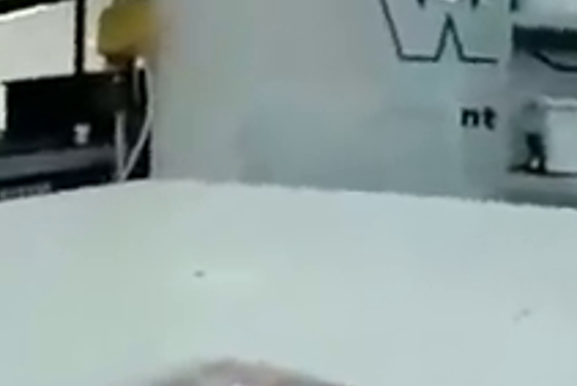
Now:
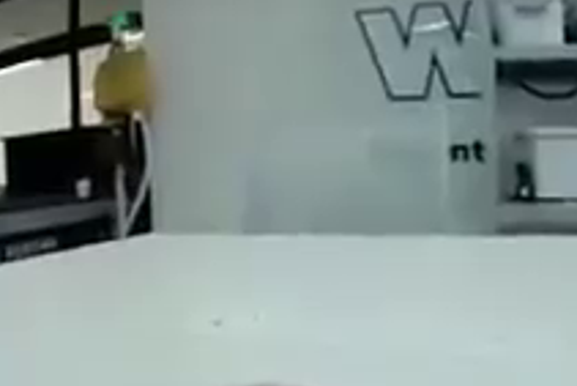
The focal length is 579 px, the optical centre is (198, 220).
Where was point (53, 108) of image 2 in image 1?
[56, 53]
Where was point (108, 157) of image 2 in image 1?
[109, 104]
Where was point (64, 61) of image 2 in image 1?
[70, 7]
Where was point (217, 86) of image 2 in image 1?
[225, 35]
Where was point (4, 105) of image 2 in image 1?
[7, 50]
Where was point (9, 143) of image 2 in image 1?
[10, 88]
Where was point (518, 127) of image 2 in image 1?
[531, 96]
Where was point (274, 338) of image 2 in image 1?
[266, 299]
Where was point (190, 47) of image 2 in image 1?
out of view
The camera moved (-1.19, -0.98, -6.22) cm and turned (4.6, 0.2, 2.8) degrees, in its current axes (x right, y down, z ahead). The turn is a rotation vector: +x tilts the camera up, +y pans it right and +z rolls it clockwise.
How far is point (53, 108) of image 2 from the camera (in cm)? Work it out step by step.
Match in image 1: (56, 53)
Lens distortion: too large to triangulate
Depth by eye ≈ 415.5 cm
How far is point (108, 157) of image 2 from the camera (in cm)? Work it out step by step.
Match in image 1: (109, 104)
Lens distortion: small
Without the rotation = (109, 104) rotated by (-4.6, -0.2, -2.8) degrees = (104, 156)
Disparity in x = 104 - 108 = -4 px, too small to triangulate
Depth by eye ≈ 283.1 cm
